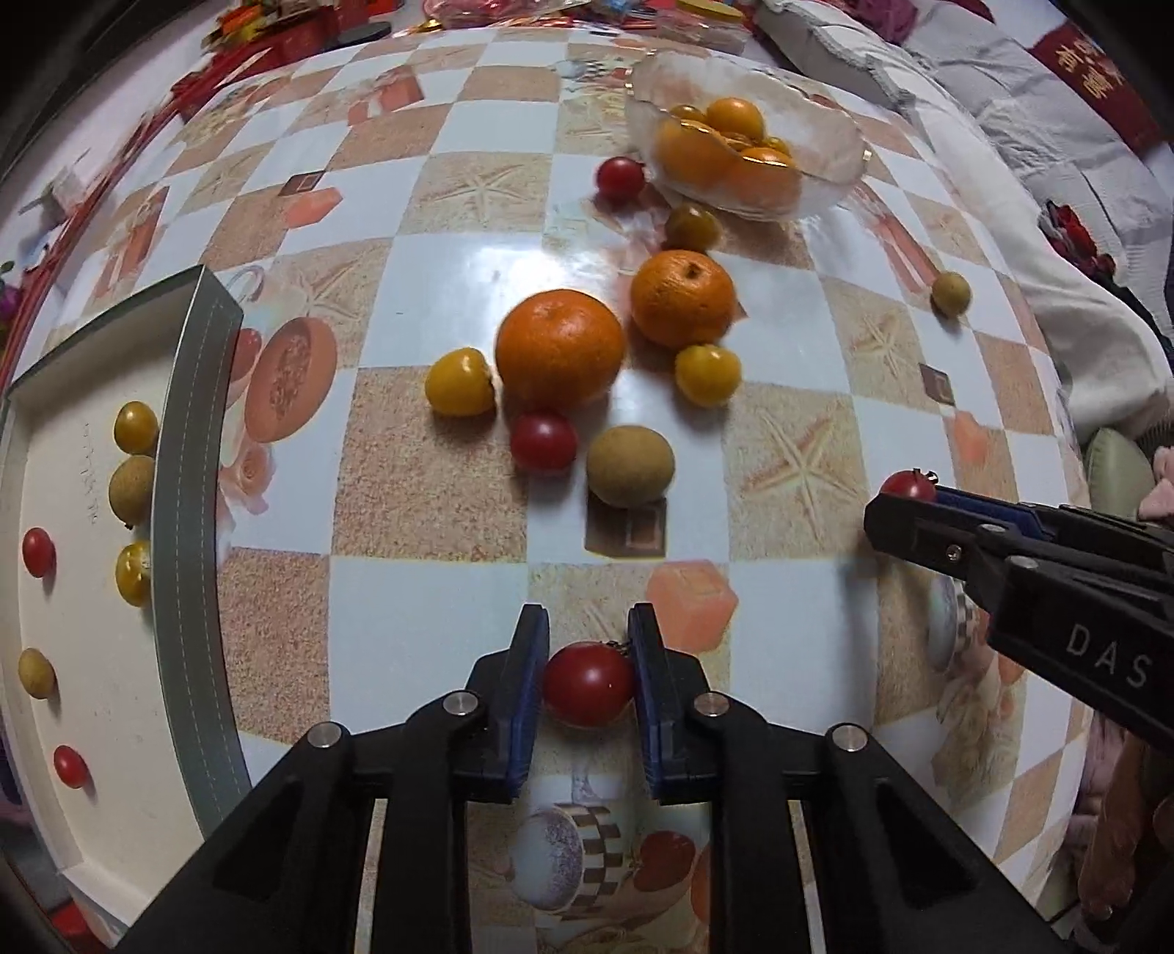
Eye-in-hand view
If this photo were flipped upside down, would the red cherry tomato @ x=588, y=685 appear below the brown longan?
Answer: no
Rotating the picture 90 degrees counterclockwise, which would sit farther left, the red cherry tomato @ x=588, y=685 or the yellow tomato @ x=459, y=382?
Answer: the yellow tomato
